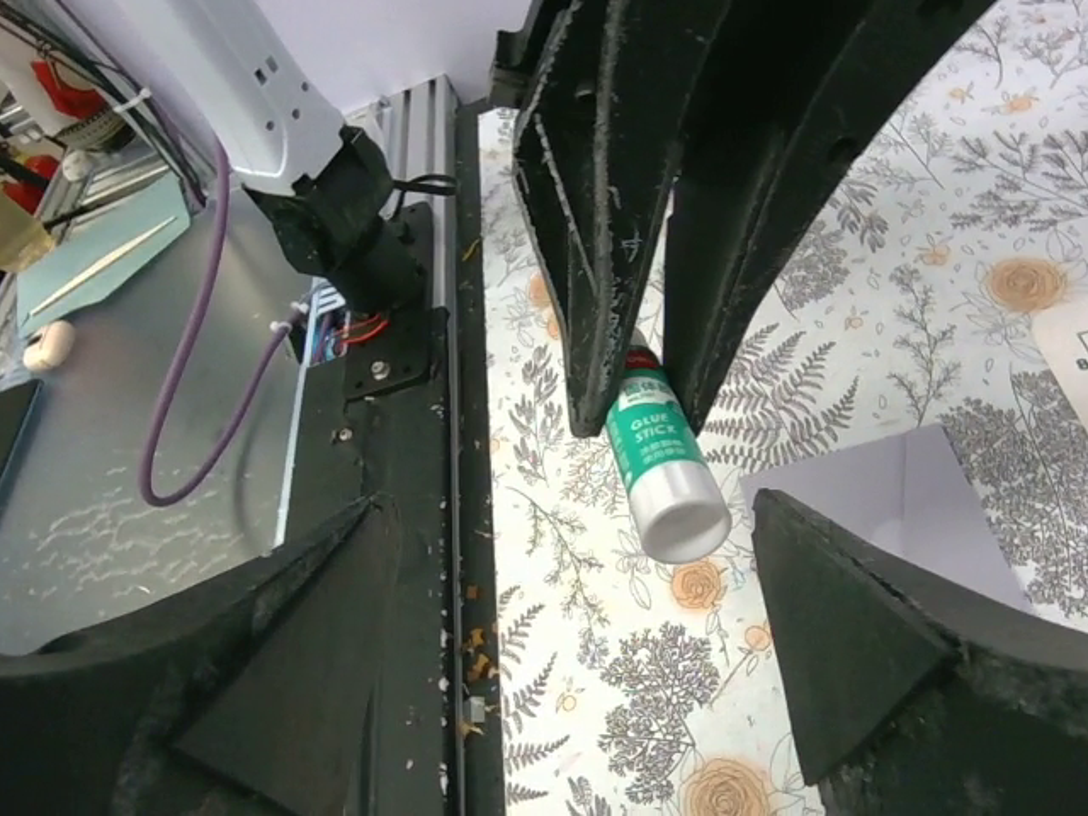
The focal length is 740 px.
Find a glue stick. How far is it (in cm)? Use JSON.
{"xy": [674, 493], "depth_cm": 14.9}
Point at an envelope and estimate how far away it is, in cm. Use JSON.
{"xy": [888, 488], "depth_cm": 38.0}
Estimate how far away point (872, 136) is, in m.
0.15
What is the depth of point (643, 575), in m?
0.40
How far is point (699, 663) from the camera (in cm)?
36.7
